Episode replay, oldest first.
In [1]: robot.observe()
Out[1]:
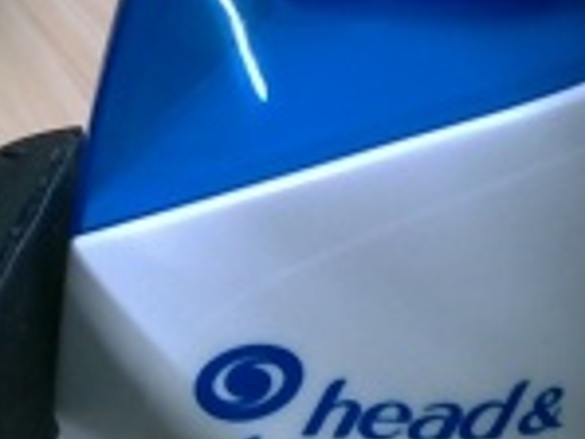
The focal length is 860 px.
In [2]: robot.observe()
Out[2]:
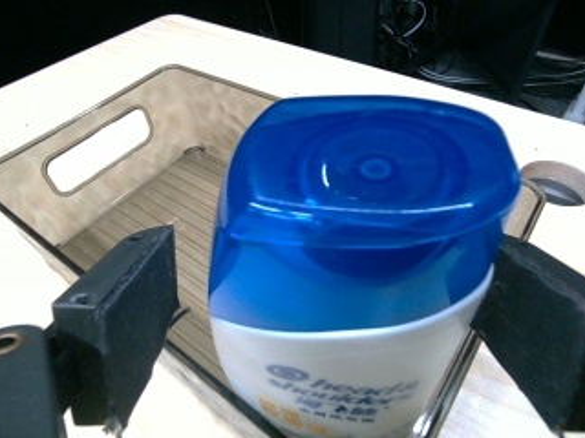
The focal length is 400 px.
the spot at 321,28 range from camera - 130 cm
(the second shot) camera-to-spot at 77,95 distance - 42 cm
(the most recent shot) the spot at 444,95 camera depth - 36 cm
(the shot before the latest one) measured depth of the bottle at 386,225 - 7 cm
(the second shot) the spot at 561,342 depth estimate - 7 cm
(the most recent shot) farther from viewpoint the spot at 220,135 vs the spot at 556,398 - the spot at 220,135
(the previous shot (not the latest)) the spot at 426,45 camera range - 7 cm
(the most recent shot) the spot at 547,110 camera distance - 138 cm
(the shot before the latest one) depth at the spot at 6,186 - 8 cm
